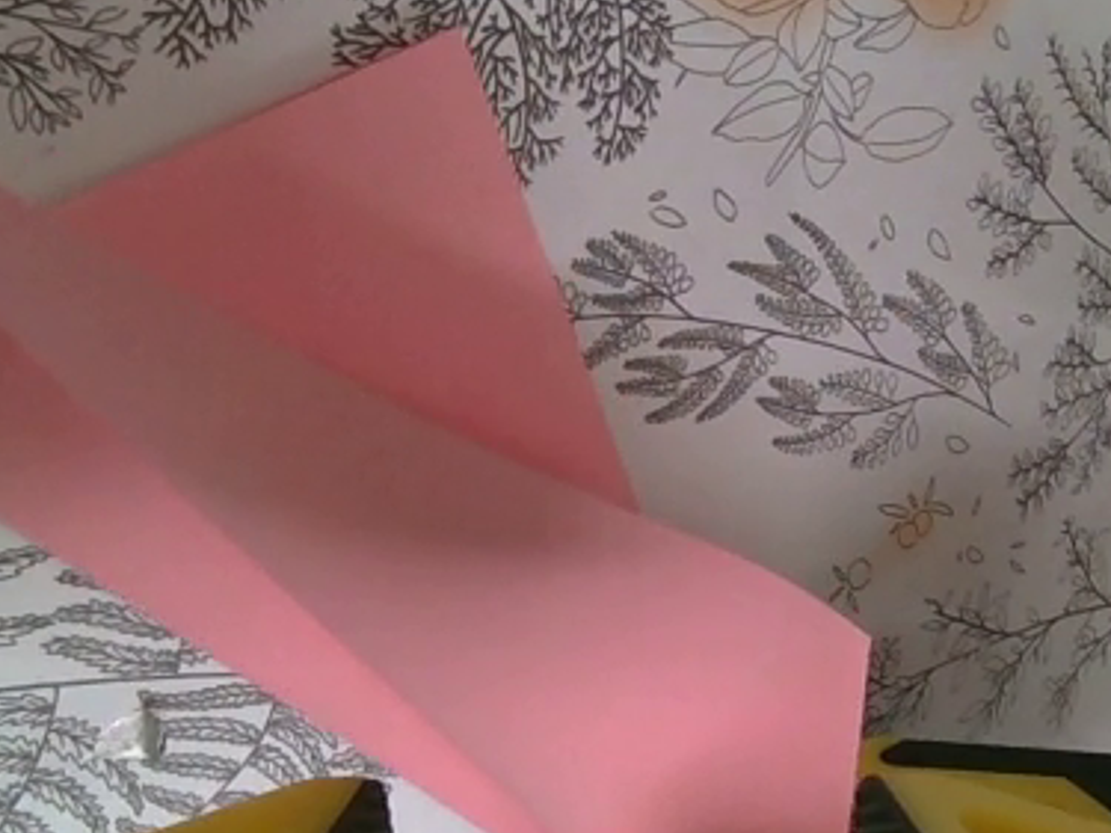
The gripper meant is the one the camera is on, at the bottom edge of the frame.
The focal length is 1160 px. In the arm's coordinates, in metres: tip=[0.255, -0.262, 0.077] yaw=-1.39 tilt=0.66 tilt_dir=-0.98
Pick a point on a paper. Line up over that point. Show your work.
Paper: pixel (324, 463)
Going straight down, the gripper lands at: (338, 608)
Gap right in the picture ≈ -0.001 m
Gap up in the picture ≈ 0.018 m
Picture right, in the arm's axes = (cos(yaw), sin(yaw)) = (cos(-1.39), sin(-1.39)) = (0.180, -0.984)
Picture up, in the arm's axes = (-sin(yaw), cos(yaw)) = (0.984, 0.180)
Move = gap right × picture right + gap up × picture up = -0.001 × (0.180, -0.984) + 0.018 × (0.984, 0.180) = (0.018, 0.004) m
New position = tip + move = (0.255, -0.262) + (0.018, 0.004) = (0.273, -0.258) m
Distance to move = √(0.018² + 0.004²) = 0.018 m
Lined up already (within 0.02 m)? 0.018 < 0.02, so yes
